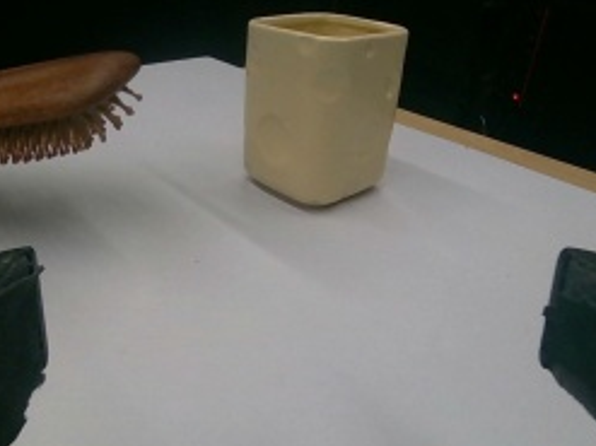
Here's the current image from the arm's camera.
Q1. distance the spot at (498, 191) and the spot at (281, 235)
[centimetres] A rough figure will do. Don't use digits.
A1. Eighteen centimetres

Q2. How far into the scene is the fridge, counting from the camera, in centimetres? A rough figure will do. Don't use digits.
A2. Not found

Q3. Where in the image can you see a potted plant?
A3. No potted plant in view

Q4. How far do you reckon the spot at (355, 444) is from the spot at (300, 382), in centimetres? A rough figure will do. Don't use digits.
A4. Four centimetres

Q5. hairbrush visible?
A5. Yes

